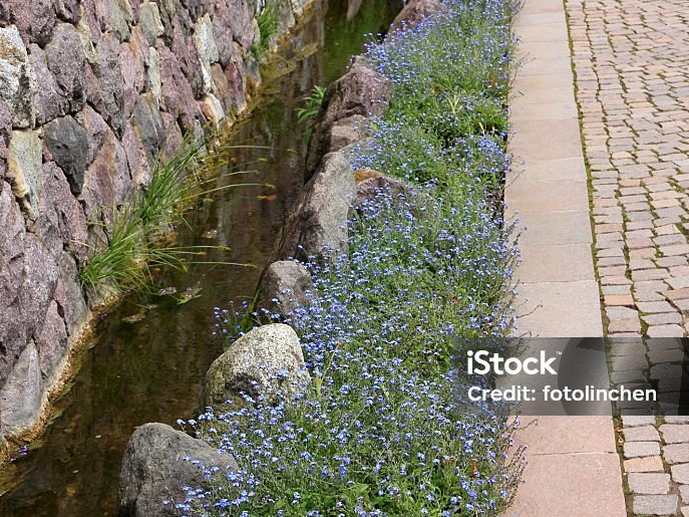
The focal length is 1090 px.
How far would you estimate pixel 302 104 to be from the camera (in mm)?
9710

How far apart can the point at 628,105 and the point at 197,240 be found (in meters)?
3.38

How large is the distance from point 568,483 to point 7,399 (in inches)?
106

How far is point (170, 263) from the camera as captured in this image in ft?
22.7

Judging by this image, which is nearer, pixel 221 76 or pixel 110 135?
pixel 110 135

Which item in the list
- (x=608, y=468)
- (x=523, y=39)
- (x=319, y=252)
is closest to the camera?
(x=608, y=468)

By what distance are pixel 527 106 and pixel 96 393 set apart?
4.14 metres

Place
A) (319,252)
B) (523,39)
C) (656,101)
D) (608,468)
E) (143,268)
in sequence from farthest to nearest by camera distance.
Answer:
1. (523,39)
2. (656,101)
3. (143,268)
4. (319,252)
5. (608,468)

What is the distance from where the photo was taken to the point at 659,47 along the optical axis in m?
9.41

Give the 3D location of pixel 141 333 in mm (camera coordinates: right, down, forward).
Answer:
(-1151, 427, 6222)

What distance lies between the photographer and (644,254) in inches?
235

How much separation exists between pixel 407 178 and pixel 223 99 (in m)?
3.17

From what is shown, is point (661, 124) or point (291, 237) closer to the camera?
point (291, 237)

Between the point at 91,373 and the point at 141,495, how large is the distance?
1945 mm

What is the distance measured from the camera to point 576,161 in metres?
7.27

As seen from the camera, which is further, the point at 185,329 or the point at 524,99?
the point at 524,99

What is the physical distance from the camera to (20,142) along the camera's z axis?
5.69 m

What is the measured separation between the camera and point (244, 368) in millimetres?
4677

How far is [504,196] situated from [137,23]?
287 centimetres

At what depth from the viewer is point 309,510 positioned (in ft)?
13.1

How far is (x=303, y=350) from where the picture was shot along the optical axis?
5.01 m

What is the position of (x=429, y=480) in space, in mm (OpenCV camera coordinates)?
(315, 818, 4034)

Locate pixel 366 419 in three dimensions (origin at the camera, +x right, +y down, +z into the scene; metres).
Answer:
(0.09, 0.65, 4.43)
